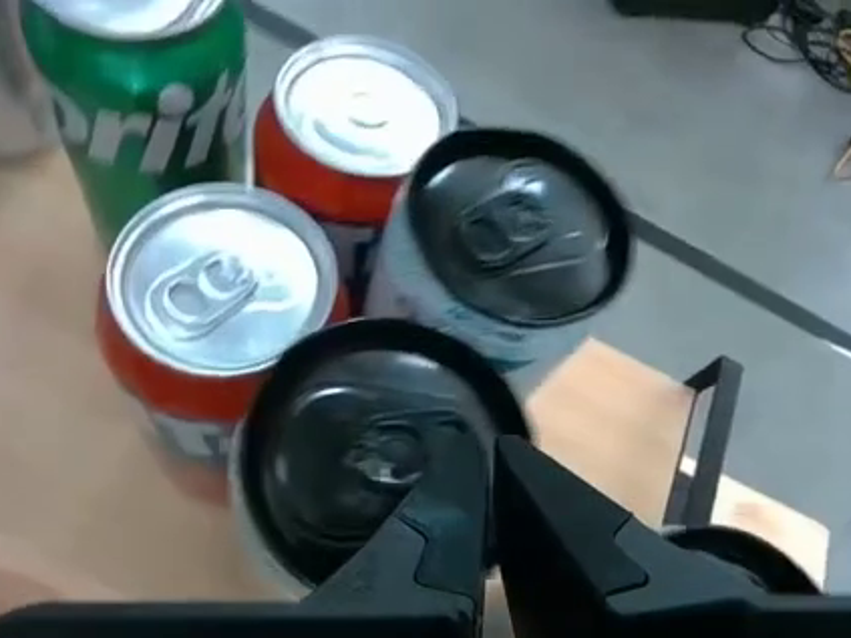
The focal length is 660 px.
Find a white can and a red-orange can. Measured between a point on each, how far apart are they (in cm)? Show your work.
White can: at (505, 258), depth: about 14.0 cm
Red-orange can: at (224, 284), depth: about 15.8 cm
Difference across the image: about 6.6 cm
Depth difference = 15.8 - 14.0 = 1.8 cm
Distance = sqrt(difference across the image^2 + depth difference^2) = sqrt(6.6^2 + 1.8^2) = 6.8 cm
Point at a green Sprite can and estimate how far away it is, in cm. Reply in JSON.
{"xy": [137, 59], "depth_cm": 18.8}
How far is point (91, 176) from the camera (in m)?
0.230
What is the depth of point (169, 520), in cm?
24.6
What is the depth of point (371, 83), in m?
0.198
